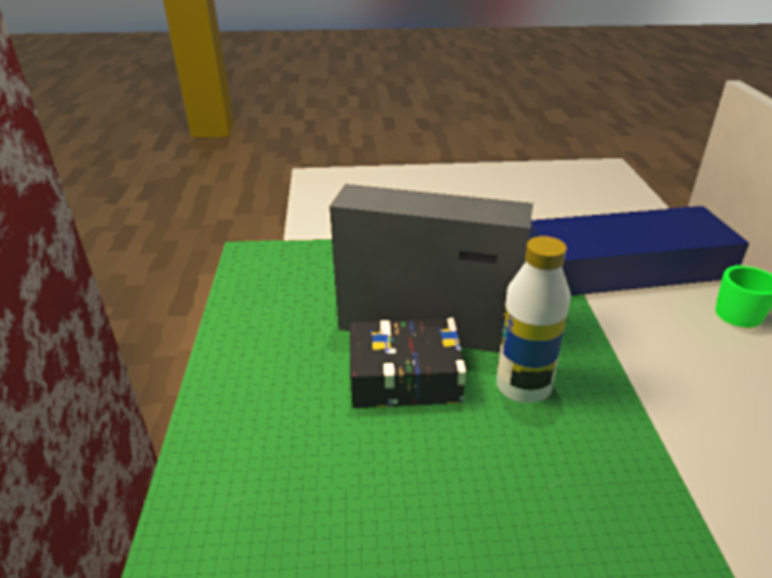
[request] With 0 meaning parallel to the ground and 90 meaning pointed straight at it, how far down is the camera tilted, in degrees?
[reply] about 34 degrees
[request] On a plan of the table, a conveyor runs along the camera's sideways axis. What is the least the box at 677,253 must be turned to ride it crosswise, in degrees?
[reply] about 81 degrees
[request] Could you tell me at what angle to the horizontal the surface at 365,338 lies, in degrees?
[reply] about 0 degrees
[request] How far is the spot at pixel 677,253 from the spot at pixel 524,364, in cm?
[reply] about 27 centimeters
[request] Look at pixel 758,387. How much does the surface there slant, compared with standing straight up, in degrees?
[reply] about 90 degrees
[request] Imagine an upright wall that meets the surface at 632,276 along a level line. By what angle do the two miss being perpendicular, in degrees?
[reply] about 90 degrees
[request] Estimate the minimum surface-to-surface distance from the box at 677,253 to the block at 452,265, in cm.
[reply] about 7 centimeters
